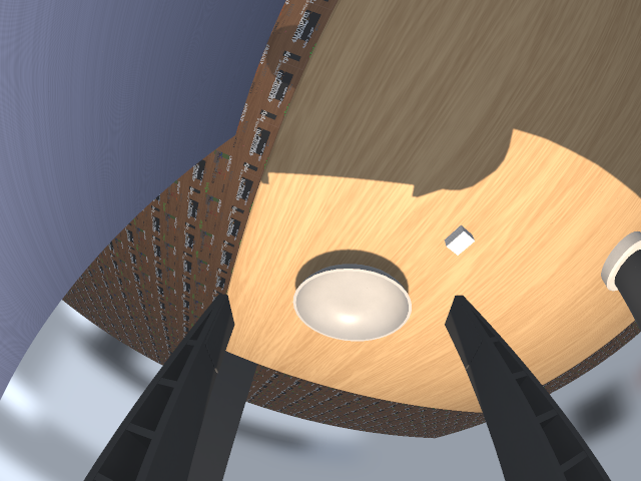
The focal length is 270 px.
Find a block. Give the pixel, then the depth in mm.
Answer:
[459,239], 210 mm

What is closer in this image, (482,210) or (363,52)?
(363,52)

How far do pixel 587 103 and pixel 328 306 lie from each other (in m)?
0.332

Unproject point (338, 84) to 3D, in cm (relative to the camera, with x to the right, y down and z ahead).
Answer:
(1.2, -10.6, 16.0)

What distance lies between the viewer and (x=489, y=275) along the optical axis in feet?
0.791

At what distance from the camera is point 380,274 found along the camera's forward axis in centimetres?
22.2

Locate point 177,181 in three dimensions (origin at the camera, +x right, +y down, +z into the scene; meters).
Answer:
(-0.761, -0.312, 1.258)

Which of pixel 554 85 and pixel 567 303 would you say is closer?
pixel 554 85

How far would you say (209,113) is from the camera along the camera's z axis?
717 millimetres

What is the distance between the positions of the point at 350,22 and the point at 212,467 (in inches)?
97.72

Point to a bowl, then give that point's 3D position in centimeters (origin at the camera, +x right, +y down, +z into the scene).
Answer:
(353,303), at (3.6, 7.0, 29.0)

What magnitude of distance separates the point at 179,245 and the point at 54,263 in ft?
4.367

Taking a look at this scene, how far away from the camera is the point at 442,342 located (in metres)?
0.327

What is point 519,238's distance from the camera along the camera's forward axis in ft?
0.683

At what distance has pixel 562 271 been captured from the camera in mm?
220

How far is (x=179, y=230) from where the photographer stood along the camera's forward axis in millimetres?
1481

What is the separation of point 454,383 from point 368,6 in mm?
562

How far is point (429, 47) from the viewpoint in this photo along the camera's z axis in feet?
0.434

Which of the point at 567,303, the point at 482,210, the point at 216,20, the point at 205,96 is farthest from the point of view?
the point at 205,96
